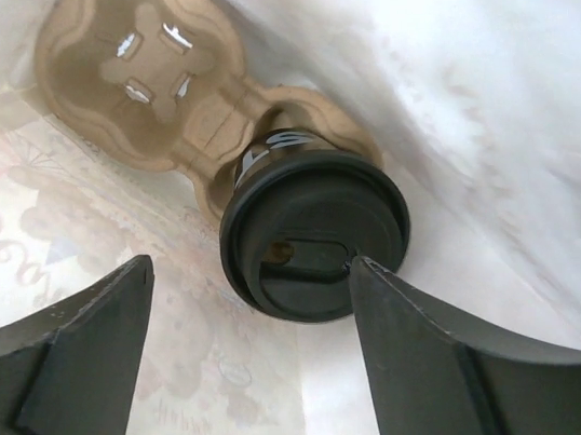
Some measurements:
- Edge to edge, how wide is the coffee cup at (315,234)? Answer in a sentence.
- Width-wise, the coffee cup at (315,234) comes in at 8.1 cm.
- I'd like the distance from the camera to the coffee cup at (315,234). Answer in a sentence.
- The coffee cup at (315,234) is at a depth of 18.0 cm.
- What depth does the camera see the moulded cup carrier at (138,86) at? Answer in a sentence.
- Relative to the camera, the moulded cup carrier at (138,86) sits at a depth of 24.4 cm.
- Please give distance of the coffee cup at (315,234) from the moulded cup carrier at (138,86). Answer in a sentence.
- The estimated distance from the moulded cup carrier at (138,86) to the coffee cup at (315,234) is 13.9 cm.
